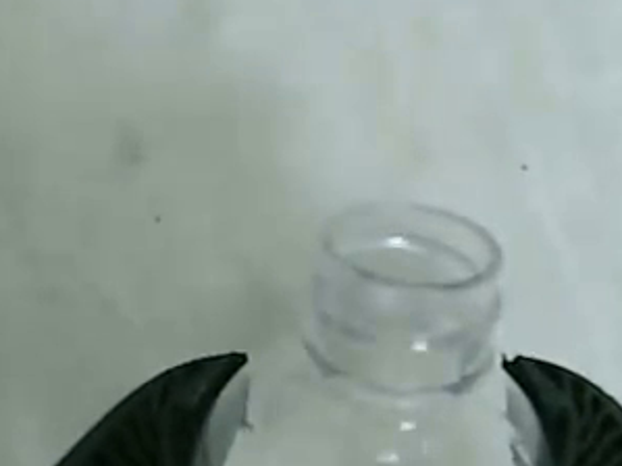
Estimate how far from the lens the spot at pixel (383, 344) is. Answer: The spot at pixel (383, 344) sits about 13 centimetres away.
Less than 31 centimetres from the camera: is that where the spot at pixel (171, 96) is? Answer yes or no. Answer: Yes
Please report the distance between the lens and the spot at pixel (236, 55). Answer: Maybe 13 centimetres.
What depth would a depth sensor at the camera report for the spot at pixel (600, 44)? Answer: Roughly 12 centimetres from the viewpoint.
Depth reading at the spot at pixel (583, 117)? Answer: It's 13 centimetres away.
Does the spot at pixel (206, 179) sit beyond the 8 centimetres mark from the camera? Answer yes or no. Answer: Yes
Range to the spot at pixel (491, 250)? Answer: About 13 centimetres.
